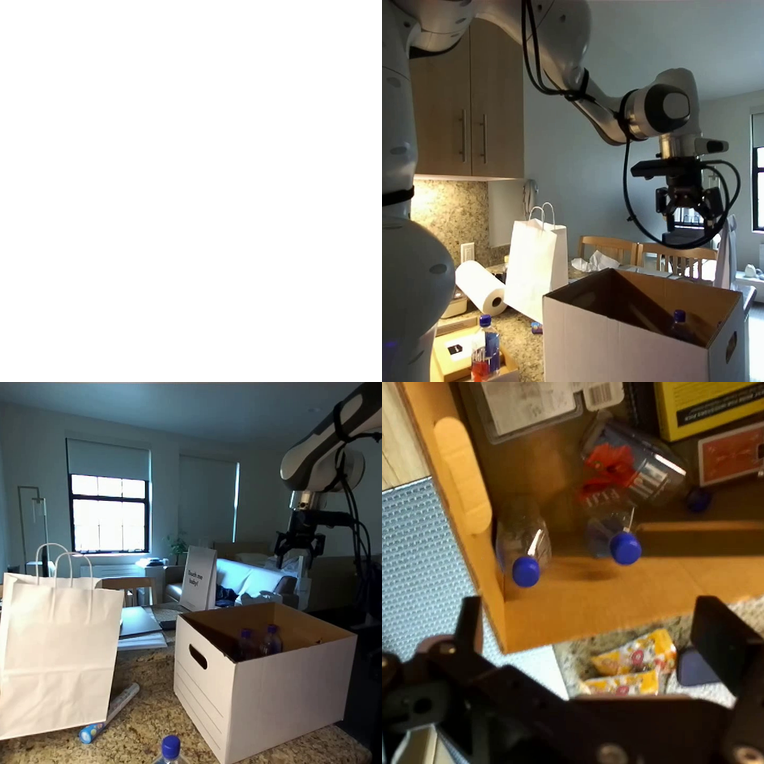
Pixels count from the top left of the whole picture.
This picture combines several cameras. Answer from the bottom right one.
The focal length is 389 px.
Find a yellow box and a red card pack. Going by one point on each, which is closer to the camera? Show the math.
Yellow box: at (722, 408), depth ≈ 46.7 cm
Red card pack: at (735, 451), depth ≈ 51.7 cm
Compare the depths: 46.7 < 51.7
Closer to the camera: yellow box
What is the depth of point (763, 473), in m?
0.533
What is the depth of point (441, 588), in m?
1.601
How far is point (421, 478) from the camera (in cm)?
139.1
